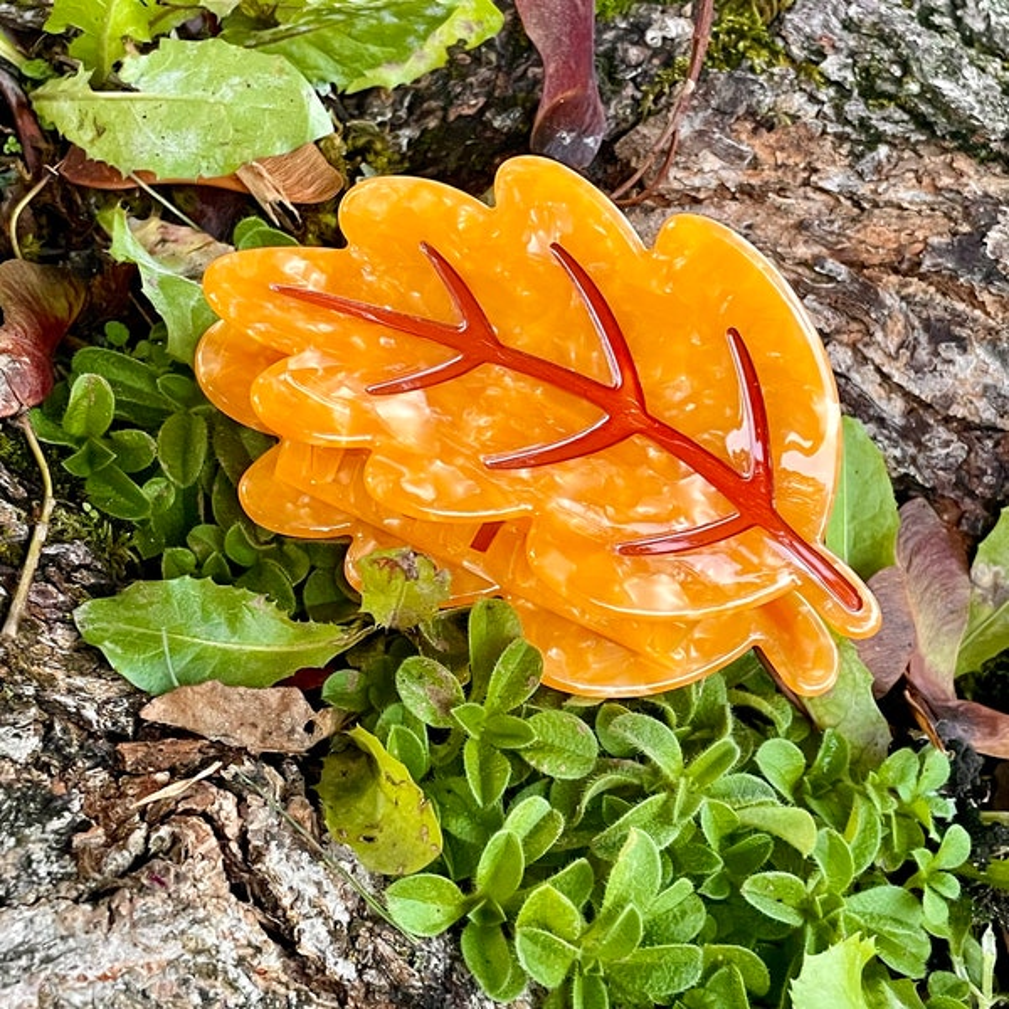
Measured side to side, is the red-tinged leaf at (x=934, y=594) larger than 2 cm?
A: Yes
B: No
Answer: B: No
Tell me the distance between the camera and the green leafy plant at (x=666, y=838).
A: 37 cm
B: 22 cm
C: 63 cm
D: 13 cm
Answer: B: 22 cm
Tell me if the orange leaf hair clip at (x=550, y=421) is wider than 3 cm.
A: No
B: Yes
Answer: B: Yes
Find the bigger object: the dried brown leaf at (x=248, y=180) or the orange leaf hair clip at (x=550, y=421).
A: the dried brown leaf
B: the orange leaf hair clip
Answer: B: the orange leaf hair clip
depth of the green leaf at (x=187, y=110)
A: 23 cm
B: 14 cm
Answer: A: 23 cm
